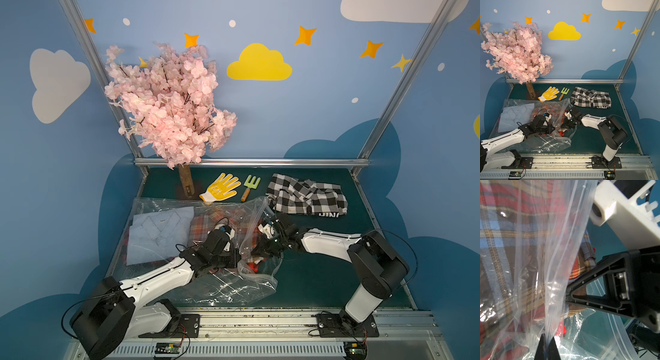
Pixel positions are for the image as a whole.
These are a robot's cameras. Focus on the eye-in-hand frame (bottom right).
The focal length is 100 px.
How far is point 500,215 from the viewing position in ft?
0.265

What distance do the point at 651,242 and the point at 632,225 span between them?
24 mm

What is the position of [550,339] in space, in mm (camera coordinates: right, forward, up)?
(-15, 77, -52)

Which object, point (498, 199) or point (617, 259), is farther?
point (617, 259)

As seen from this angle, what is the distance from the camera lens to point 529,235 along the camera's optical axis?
98 mm

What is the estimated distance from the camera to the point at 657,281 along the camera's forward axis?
10.4 centimetres

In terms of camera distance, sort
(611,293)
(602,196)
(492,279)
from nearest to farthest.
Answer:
1. (492,279)
2. (602,196)
3. (611,293)

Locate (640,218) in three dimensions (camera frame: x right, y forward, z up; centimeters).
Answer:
(6.0, 10.7, 4.3)

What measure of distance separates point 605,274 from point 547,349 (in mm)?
98

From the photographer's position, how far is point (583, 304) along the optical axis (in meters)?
0.132

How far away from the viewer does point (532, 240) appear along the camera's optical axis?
100 millimetres

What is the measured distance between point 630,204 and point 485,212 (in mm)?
127

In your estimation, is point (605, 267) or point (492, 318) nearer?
point (492, 318)

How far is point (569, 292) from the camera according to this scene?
5.08 inches

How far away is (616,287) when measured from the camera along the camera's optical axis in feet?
0.408

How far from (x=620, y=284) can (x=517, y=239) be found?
0.117 metres

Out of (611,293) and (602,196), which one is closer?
(602,196)

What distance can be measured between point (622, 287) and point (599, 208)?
7.9cm

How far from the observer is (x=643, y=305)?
113mm

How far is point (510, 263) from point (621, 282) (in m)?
0.116

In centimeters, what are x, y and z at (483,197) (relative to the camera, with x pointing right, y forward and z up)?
(-7.2, 7.1, 5.7)

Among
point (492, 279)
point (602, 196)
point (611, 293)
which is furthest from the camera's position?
point (611, 293)

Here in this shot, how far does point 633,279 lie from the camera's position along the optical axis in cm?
11.7
